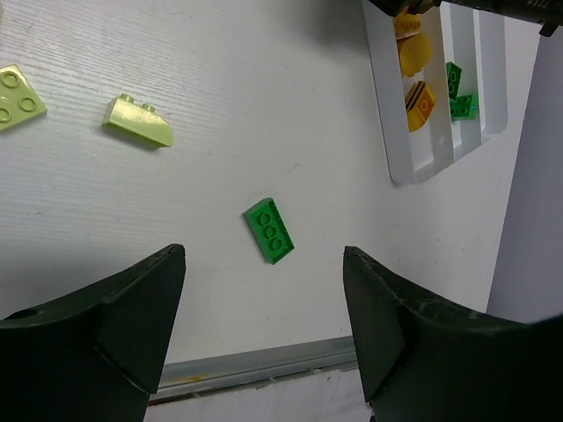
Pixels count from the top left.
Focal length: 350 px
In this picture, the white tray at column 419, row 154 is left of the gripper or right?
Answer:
Right
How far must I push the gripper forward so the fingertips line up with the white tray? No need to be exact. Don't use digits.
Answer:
Two hundred ninety-seven millimetres
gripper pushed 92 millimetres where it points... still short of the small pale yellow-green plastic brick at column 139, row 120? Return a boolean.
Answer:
True
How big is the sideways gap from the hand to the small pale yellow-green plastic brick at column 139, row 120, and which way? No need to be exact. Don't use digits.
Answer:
Left by ninety-five millimetres
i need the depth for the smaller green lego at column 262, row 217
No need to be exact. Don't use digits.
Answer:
Three hundred fifty-two millimetres
